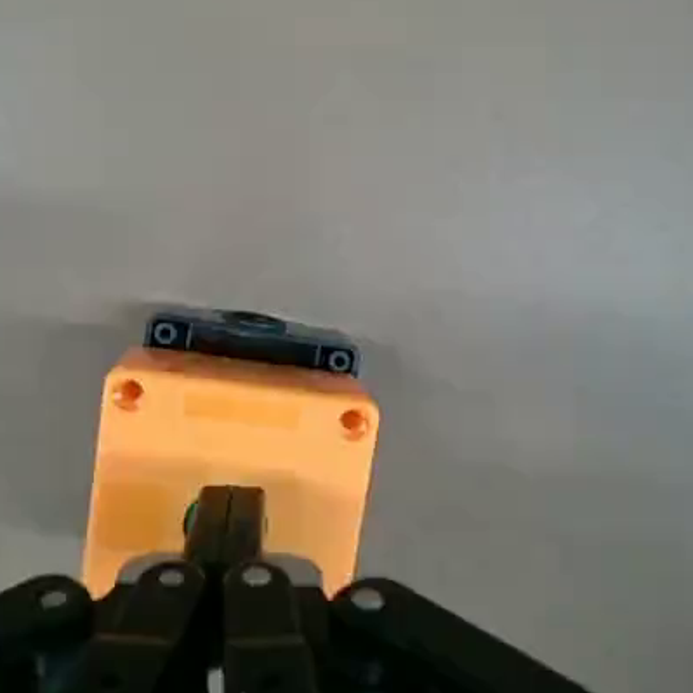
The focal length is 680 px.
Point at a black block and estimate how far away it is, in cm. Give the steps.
Pixel: (249, 341)
Endpoints: (150, 322), (354, 351)
Apparent size = √((354 − 150)² + (351 − 322)²) = 206 px
Physical size ≈ 6.7 cm
Distance = focal length × physical size / apparent size = 680 × 6.7 / 206 = 22.1 cm
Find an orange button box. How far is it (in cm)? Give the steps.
Pixel: (235, 459)
Endpoints: (94, 468), (365, 499)
Apparent size = √((365 − 94)² + (499 − 468)²) = 273 px
Physical size ≈ 6.9 cm
Distance = focal length × physical size / apparent size = 680 × 6.9 / 273 = 17.2 cm
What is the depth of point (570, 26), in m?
0.241
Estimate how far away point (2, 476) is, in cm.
24.7
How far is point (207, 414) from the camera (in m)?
0.169
